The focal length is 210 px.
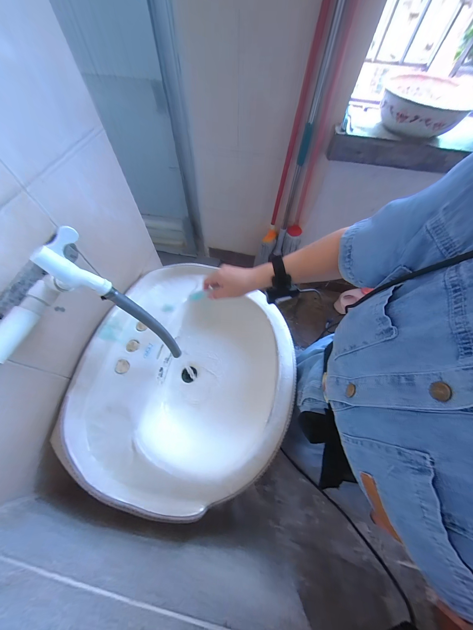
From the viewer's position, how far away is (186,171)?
1051 mm

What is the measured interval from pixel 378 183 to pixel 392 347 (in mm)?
1048

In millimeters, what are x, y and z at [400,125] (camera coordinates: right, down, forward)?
(571, -662, 738)

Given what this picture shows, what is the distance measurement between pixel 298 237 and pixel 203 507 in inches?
47.34

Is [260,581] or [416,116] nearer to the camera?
[260,581]

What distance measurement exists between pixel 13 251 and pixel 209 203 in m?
1.13

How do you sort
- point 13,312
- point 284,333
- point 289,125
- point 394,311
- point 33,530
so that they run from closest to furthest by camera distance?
point 394,311 → point 13,312 → point 33,530 → point 284,333 → point 289,125

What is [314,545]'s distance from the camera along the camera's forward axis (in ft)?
3.01

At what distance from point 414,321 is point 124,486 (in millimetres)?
503

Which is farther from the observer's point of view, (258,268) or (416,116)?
(416,116)

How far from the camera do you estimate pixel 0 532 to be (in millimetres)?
296

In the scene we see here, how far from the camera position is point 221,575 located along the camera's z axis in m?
0.32

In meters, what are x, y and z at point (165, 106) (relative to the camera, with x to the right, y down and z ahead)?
(-0.272, -0.798, 0.809)

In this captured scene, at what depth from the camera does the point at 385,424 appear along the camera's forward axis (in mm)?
197

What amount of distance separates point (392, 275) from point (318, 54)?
851 millimetres

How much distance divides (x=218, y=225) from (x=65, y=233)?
123.2cm

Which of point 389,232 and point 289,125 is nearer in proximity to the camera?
point 389,232

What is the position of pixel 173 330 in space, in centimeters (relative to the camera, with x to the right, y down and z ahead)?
(-17.8, 4.3, 60.1)

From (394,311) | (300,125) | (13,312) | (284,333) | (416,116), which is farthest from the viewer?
(300,125)

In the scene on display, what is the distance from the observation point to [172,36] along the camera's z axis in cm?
70.2

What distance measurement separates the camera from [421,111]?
661 mm

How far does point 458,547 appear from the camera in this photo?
0.472 feet

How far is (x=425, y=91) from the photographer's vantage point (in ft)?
2.61
